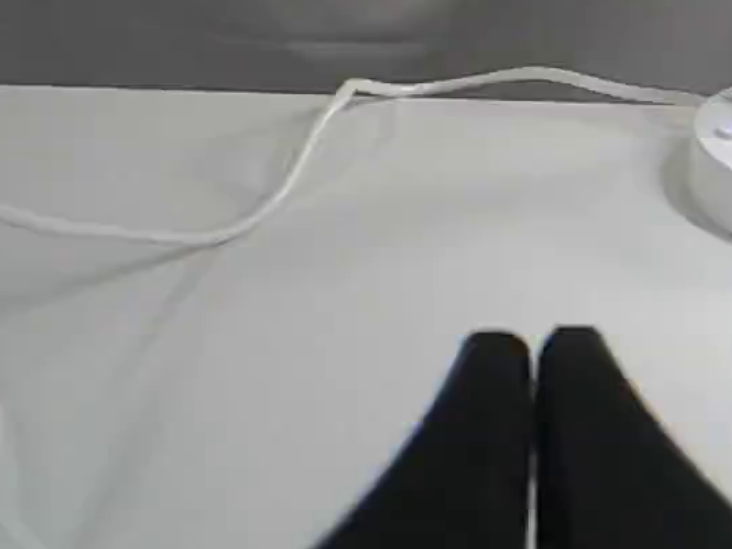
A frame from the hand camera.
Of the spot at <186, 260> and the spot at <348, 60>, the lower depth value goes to the spot at <186, 260>.
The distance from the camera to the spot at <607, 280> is 0.529m.
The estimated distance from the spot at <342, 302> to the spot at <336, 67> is 1.038m.
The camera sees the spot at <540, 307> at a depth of 0.514m.
